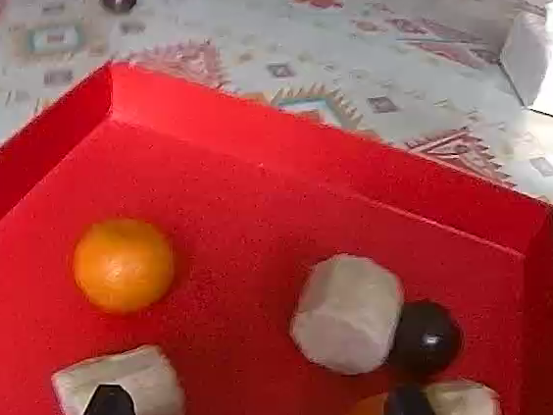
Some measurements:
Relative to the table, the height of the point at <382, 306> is 1.3 in.
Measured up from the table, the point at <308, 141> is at 1.0 in.
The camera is 7.2 in above the table.
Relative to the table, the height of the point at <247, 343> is 0.0 in.
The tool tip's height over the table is 2.7 in.
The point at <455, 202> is 0.8 in above the table.
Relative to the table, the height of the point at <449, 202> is 0.7 in.
